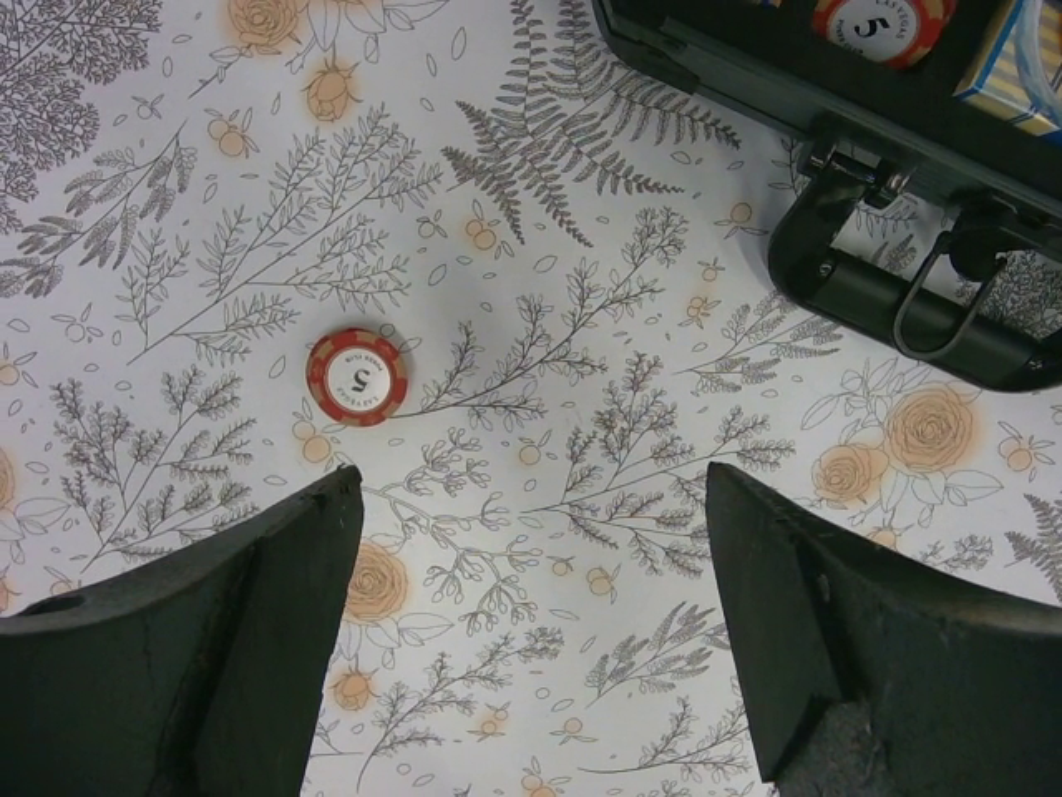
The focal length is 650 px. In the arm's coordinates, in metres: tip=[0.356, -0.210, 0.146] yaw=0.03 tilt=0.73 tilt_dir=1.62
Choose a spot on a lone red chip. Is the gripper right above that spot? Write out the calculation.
Lone red chip: at (357, 376)
Where the gripper would land: (540, 403)
Error right in the image: about -0.075 m
Error up in the image: about 0.013 m
Image right, in the arm's axes = (cos(yaw), sin(yaw)) = (cos(0.03), sin(0.03)) = (1.000, 0.030)
Image up, in the arm's axes = (-sin(yaw), cos(yaw)) = (-0.030, 1.000)
Move = error right * image right + error up * image up = -0.075 * (1.000, 0.030) + 0.013 * (-0.030, 1.000) = (-0.075, 0.011) m
Target = tip + move = (0.356, -0.210) + (-0.075, 0.011) = (0.281, -0.199) m
Distance to move = sqrt((-0.075)^2 + 0.011^2) = 0.076 m
Lined up (within 0.02 m)? 0.076 >= 0.02, so no
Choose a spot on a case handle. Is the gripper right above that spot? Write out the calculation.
Case handle: at (896, 308)
Where the gripper would land: (540, 403)
Error right in the image: about 0.139 m
Error up in the image: about 0.041 m
Image right, in the arm's axes = (cos(yaw), sin(yaw)) = (cos(0.03), sin(0.03)) = (1.000, 0.030)
Image up, in the arm's axes = (-sin(yaw), cos(yaw)) = (-0.030, 1.000)
Move = error right * image right + error up * image up = 0.139 * (1.000, 0.030) + 0.041 * (-0.030, 1.000) = (0.138, 0.045) m
Target = tip + move = (0.356, -0.210) + (0.138, 0.045) = (0.494, -0.165) m
Distance to move = sqrt(0.138^2 + 0.045^2) = 0.145 m
Lined up (within 0.02 m)? 0.145 >= 0.02, so no
